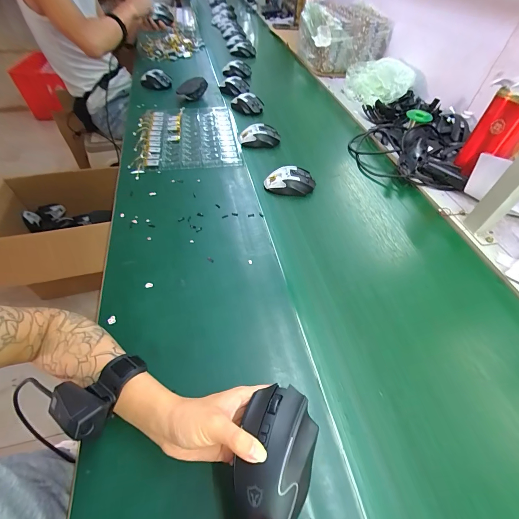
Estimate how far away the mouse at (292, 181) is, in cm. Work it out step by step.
Edges: (263, 181), (315, 184)
True size: about 12.0 cm
Size in pixels = sqrt((315 - 263)^2 + (184 - 181)^2) = 52 px
Focal length: about 280 px
Distance from the camera = focal length * true size / size in pixels = 280 * 12.0 / 52 = 64.6 cm
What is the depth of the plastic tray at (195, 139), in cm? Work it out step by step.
Edges: (145, 159), (240, 152)
True size: about 26.1 cm
Size in pixels = sqrt((240 - 145)^2 + (159 - 152)^2) = 95 px
Distance from the camera = focal length * true size / size in pixels = 280 * 26.1 / 95 = 76.9 cm
